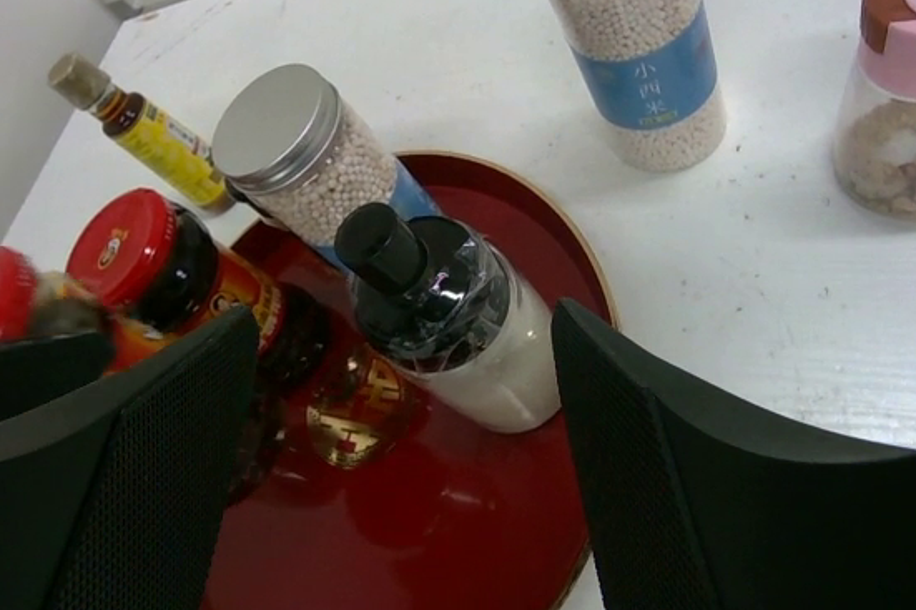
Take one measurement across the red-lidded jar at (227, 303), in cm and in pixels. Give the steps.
True span ≈ 14.3 cm
Opposite edges: (89, 226), (321, 355)
Span in pixels = √((321 − 89)² + (355 − 226)²) = 265 px
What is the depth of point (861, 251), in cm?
27.9
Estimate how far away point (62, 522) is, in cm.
7.0
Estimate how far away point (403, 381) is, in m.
0.354
